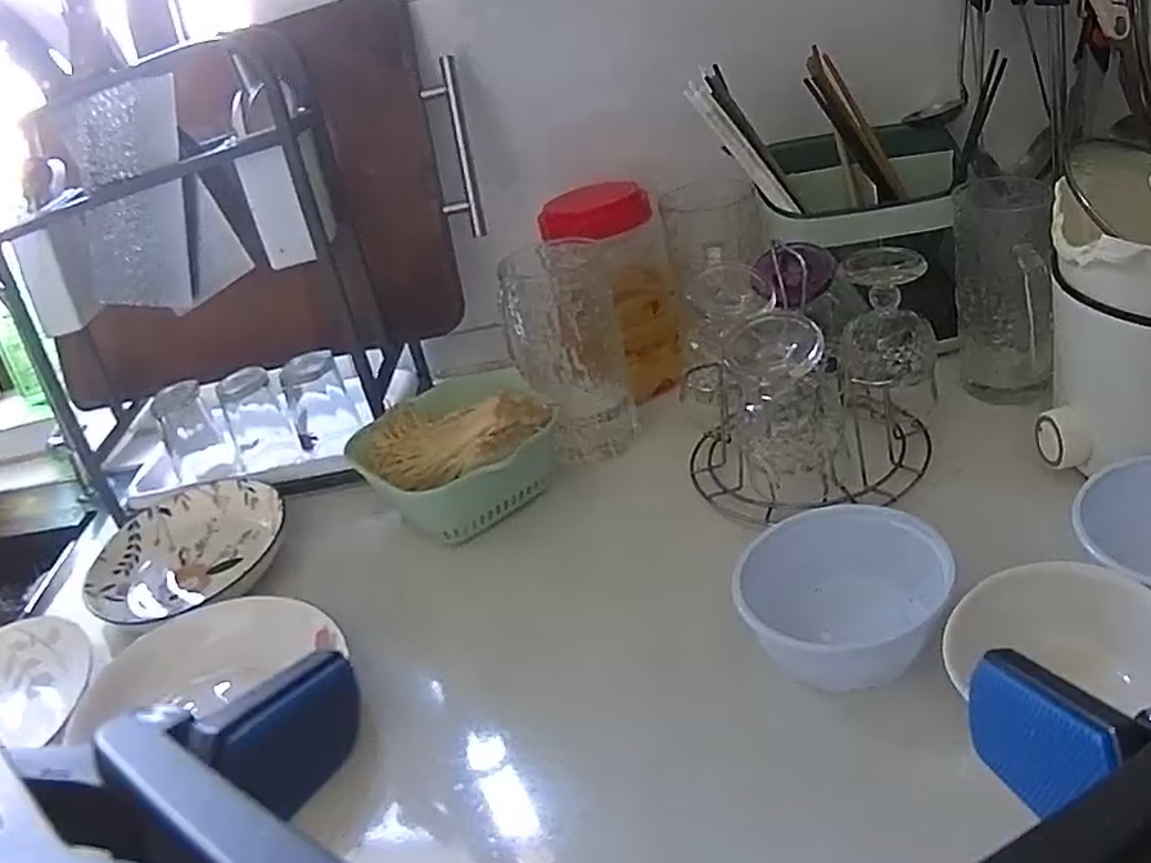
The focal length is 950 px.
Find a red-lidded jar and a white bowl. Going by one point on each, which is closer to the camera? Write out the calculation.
Red-lidded jar: pixel (610, 213), depth ≈ 72.6 cm
White bowl: pixel (1088, 624), depth ≈ 45.3 cm
Compare the depths: 45.3 < 72.6
Closer: white bowl
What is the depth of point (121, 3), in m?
0.675
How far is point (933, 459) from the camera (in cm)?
64.3
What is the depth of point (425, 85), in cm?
73.4
